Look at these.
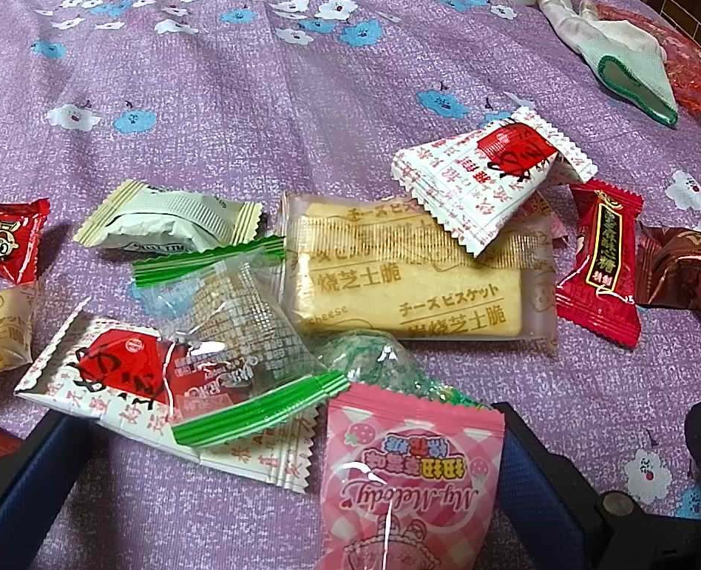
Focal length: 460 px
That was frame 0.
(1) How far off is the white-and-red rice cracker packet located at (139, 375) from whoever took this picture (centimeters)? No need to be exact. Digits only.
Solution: 10
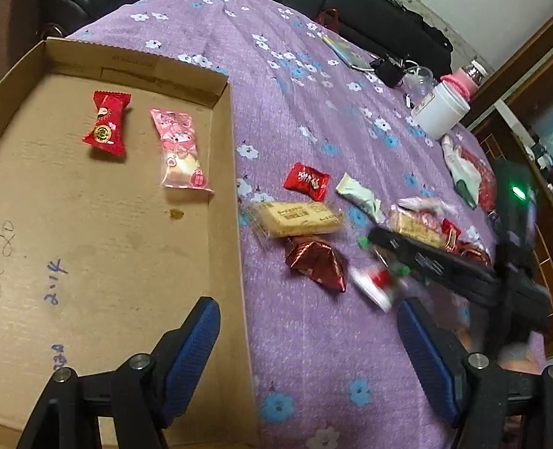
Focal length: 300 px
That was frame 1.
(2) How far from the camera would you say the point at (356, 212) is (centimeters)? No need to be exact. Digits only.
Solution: 30
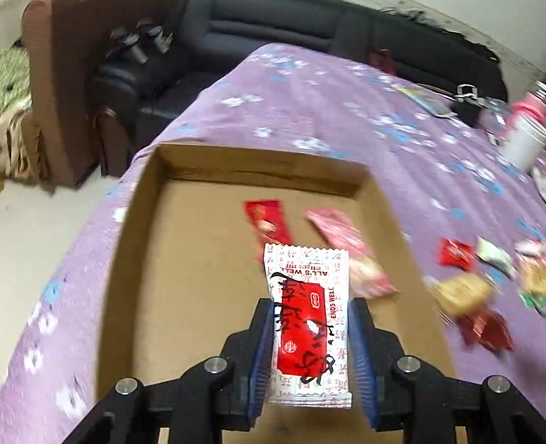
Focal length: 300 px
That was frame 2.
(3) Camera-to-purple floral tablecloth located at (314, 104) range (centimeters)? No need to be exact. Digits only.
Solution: 43
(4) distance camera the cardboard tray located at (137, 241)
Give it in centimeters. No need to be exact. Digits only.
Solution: 20
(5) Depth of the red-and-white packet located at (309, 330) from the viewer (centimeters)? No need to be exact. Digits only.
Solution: 12
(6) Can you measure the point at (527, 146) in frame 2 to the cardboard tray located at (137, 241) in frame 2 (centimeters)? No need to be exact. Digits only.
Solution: 65
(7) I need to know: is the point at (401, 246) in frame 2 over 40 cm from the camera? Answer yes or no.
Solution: No
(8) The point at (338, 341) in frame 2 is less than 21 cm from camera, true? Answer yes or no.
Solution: Yes
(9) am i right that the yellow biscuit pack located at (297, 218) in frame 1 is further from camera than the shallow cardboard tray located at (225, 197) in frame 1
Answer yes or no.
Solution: Yes
